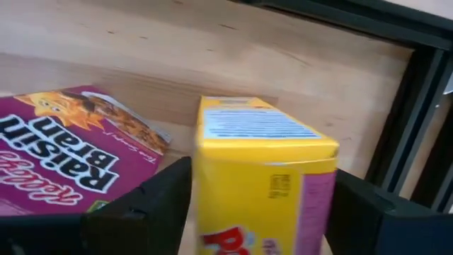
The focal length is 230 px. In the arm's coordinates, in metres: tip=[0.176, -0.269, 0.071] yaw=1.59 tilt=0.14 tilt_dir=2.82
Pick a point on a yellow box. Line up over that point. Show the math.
Yellow box: at (262, 178)
Where the gripper would land: (253, 167)
Gap right in the image ≈ -0.002 m
Gap up in the image ≈ 0.010 m, ignoring height (the point only appears below the landing spot because of the viewpoint)
Image right, in the arm's axes = (cos(yaw), sin(yaw)) = (cos(1.59), sin(1.59)) = (-0.019, 1.000)
Image up, in the arm's axes = (-sin(yaw), cos(yaw)) = (-1.000, -0.019)
Move = gap right · image right + gap up · image up = -0.002 · (-0.019, 1.000) + 0.010 · (-1.000, -0.019) = (-0.010, -0.002) m
Goal = tip + move = (0.176, -0.269) + (-0.010, -0.002) = (0.166, -0.271) m
Length of the move = √((-0.010)² + (-0.002)²) = 0.010 m
Lined up before moving (within 0.02 m)? 0.010 < 0.02, so yes
